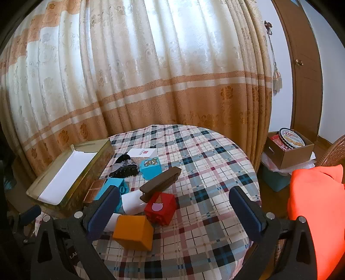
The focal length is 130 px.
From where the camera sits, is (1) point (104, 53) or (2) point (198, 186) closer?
(2) point (198, 186)

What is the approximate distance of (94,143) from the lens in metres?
0.409

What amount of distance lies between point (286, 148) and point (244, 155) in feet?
2.166

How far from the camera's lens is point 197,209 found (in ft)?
0.586

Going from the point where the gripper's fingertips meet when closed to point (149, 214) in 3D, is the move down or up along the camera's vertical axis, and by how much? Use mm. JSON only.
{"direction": "down", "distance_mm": 54}

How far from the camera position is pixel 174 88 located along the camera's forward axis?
1.810 feet

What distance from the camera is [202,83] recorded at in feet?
1.927

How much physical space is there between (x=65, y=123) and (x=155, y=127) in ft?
1.860

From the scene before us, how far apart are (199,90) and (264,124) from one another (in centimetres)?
43.4

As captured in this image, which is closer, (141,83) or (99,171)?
(99,171)

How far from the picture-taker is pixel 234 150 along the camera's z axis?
0.285 meters

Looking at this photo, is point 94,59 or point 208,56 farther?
point 208,56

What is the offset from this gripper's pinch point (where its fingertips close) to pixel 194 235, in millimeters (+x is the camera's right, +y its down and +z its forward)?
(25, 74, 12)

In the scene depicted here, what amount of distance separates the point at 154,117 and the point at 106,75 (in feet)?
1.012

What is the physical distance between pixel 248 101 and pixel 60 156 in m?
0.864

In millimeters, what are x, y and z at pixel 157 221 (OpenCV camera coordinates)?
(-23, 101, 163)

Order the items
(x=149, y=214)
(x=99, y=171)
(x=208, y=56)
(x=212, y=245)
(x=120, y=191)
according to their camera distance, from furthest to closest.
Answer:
(x=208, y=56) → (x=99, y=171) → (x=120, y=191) → (x=149, y=214) → (x=212, y=245)

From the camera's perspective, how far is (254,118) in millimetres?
623

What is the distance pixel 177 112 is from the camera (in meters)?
0.609

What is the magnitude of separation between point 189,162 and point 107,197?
0.222 m

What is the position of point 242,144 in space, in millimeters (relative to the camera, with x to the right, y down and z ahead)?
(396, -22, 692)

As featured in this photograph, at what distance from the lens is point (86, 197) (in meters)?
0.219

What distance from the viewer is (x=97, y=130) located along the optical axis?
0.596 m

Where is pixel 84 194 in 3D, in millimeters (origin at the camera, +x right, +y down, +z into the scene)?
(-197, 102, 230)

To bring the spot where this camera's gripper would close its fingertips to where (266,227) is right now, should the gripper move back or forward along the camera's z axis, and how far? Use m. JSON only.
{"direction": "back", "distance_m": 0.077}

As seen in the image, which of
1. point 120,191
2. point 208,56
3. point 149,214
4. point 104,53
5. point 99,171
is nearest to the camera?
point 149,214

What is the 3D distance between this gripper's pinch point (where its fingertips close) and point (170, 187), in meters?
0.114
